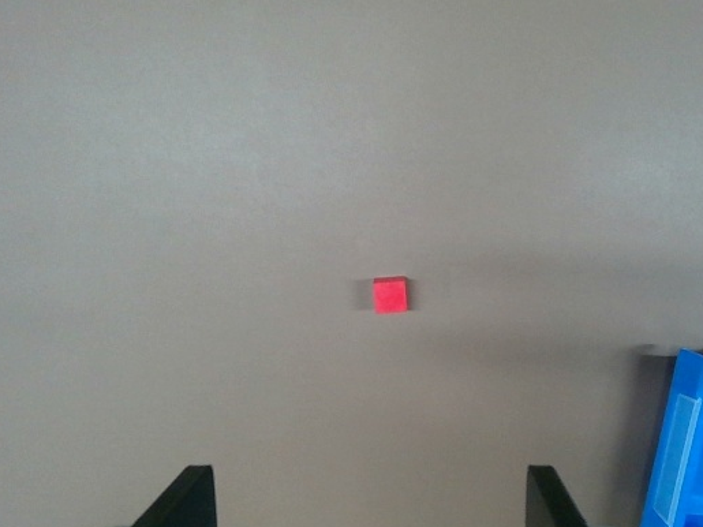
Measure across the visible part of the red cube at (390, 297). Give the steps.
True span ≈ 3.9 cm
Opposite edges: (389, 278), (391, 313)
Span in the image = √((391 - 389)² + (313 - 278)²) = 35 px
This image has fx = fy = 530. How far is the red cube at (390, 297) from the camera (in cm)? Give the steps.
Distance from the camera = focal length · true span / span in the image = 530 · 3.9 / 35 = 59.1 cm
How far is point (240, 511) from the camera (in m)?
0.657
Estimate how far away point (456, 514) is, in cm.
66.0
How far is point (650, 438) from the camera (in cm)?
64.3
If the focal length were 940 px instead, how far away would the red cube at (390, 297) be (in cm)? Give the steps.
Distance from the camera = focal length · true span / span in the image = 940 · 3.9 / 35 = 104.7 cm
